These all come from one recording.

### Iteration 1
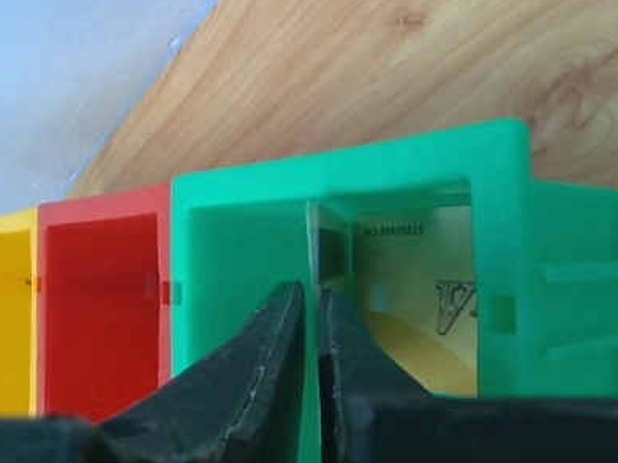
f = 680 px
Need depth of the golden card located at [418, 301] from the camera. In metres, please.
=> 0.203 metres.
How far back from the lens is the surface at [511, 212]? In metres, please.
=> 0.118 metres.
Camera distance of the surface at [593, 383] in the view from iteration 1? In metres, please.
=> 0.139 metres.
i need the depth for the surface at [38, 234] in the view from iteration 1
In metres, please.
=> 0.298 metres.

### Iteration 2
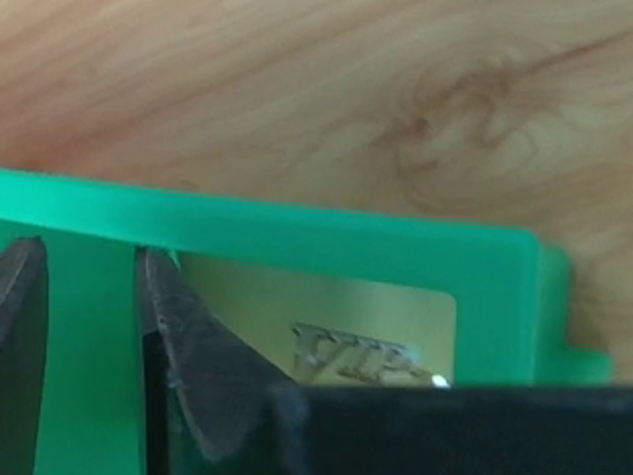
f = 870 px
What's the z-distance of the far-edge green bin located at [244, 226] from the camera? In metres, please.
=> 0.151 metres.
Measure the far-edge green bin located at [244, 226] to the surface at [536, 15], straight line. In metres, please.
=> 0.094 metres.
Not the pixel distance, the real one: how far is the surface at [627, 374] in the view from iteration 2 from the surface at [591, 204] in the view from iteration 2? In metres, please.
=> 0.036 metres.
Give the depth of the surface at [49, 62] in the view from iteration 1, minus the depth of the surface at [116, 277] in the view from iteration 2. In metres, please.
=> 0.144 metres.
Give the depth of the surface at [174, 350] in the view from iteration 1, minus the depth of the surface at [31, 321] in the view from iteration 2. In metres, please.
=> 0.072 metres.
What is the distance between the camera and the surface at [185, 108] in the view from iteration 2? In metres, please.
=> 0.247 metres.
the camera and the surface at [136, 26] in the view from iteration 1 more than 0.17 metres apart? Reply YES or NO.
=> YES.
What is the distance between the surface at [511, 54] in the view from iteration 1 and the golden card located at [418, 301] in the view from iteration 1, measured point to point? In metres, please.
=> 0.082 metres.
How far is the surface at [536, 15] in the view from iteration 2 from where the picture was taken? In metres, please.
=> 0.205 metres.
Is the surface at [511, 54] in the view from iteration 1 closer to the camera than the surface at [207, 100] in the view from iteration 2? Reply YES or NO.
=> YES.
